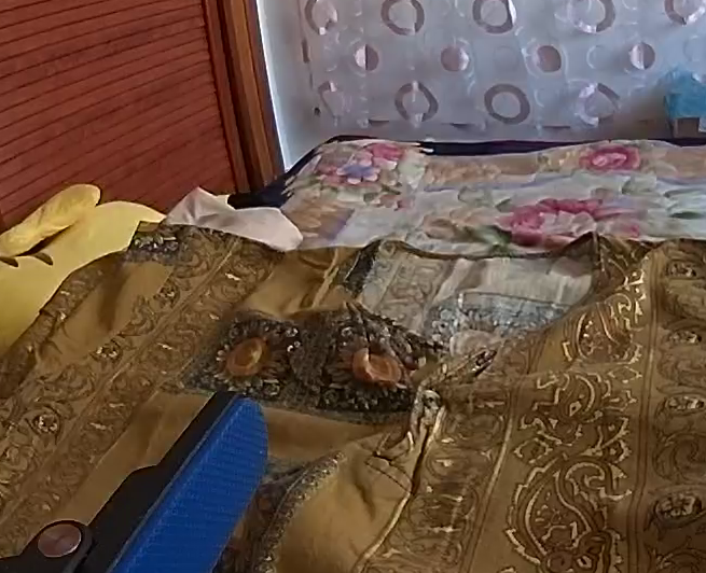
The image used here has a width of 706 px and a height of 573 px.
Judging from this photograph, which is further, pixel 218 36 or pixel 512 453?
pixel 218 36

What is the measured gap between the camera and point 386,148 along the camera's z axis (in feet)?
5.227

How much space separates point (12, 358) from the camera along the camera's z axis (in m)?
0.445

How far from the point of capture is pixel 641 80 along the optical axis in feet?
6.240

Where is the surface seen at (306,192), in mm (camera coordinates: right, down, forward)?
(-104, -202, 1448)

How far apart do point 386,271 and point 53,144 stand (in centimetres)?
78.1

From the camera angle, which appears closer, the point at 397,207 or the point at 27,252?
the point at 27,252

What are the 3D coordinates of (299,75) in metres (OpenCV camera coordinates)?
(-0.224, -0.769, 2.402)

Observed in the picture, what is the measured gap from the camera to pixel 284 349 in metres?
0.432

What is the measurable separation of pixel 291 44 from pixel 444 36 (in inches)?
23.59

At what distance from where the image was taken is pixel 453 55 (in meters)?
2.127

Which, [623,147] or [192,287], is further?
[623,147]

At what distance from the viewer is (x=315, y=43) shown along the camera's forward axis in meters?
2.315

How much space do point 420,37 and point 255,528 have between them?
6.858 ft

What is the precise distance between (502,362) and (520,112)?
1913 mm

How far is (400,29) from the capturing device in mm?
2158

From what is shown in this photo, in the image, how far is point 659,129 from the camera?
1.936 m

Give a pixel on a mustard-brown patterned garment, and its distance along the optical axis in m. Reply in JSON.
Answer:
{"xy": [631, 509], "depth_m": 0.255}
